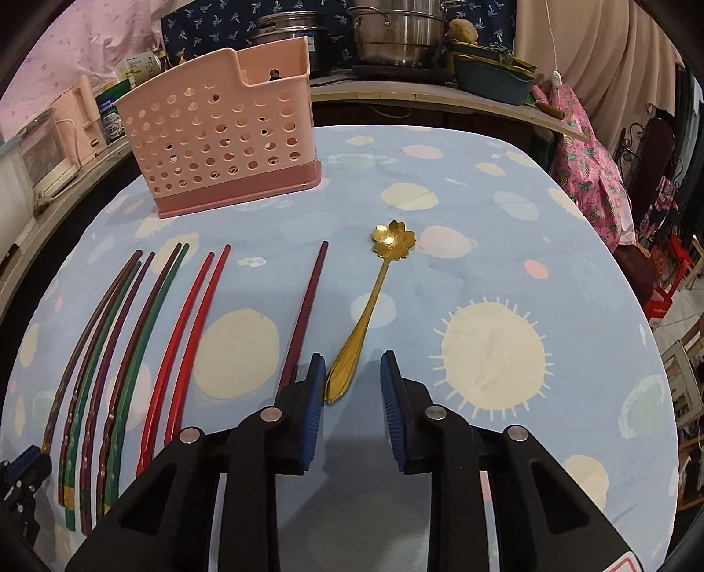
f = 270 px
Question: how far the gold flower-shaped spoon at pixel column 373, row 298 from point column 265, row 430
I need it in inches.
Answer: Somewhere around 4 inches.

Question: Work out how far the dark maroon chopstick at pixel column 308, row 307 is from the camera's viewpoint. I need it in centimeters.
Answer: About 15 centimeters from the camera.

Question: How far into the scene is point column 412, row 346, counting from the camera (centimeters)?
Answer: Around 13 centimeters.

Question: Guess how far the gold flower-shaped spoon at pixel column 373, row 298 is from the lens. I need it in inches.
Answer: Roughly 6 inches.

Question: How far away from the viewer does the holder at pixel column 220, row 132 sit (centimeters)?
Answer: I'd estimate 18 centimeters.

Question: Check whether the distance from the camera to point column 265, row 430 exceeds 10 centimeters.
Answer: No

